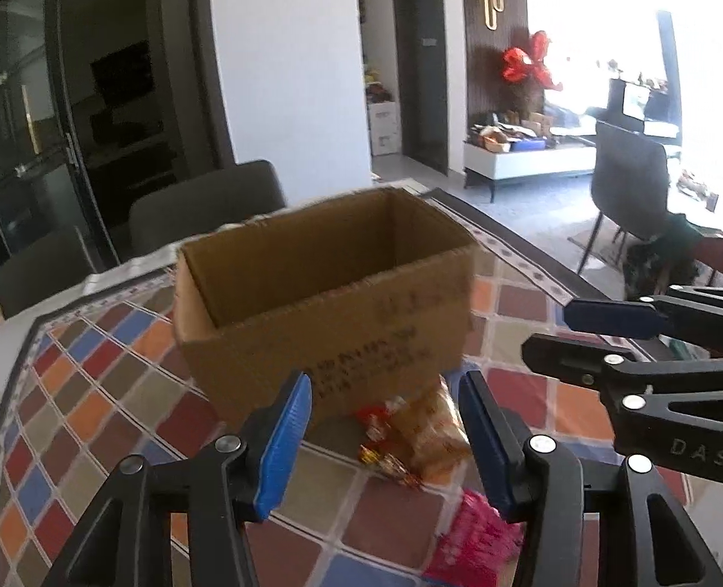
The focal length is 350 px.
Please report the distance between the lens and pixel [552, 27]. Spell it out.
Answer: One hundred ninety-six centimetres
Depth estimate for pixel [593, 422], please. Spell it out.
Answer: Twenty-six centimetres
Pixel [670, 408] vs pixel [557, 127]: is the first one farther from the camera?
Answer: No
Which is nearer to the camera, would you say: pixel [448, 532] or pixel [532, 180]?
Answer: Pixel [448, 532]
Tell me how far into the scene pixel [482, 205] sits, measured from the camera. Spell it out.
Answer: Two hundred thirty-four centimetres
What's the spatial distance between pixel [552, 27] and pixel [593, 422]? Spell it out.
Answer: Three hundred twenty-seven centimetres
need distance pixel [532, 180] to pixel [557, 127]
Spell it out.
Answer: Seventy-two centimetres
